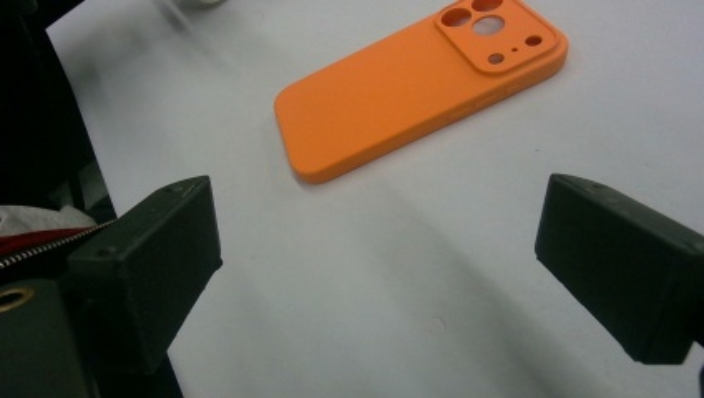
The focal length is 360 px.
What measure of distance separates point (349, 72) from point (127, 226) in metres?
0.168

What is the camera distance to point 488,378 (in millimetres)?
124

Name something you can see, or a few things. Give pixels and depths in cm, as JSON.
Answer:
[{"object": "case", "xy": [415, 82], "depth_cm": 19.1}]

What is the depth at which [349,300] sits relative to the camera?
153 millimetres

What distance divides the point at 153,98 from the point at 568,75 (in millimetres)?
287

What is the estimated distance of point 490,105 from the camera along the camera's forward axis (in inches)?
7.14

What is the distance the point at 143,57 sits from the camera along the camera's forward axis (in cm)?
32.7

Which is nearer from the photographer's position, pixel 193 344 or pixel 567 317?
pixel 567 317

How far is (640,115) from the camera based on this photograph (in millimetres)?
156

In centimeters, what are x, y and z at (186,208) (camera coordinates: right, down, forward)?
(-3.7, 0.2, 8.2)

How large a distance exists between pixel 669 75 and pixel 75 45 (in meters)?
0.507

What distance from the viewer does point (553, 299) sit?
0.130 metres

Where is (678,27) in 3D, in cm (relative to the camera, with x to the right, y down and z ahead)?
(15.7, -8.2, 17.2)

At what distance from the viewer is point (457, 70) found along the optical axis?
18.5 cm

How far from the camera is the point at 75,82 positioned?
0.344 meters

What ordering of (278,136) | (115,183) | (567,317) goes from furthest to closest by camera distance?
(115,183)
(278,136)
(567,317)

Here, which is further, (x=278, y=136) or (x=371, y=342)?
(x=278, y=136)

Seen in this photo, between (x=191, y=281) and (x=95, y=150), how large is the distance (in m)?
0.257
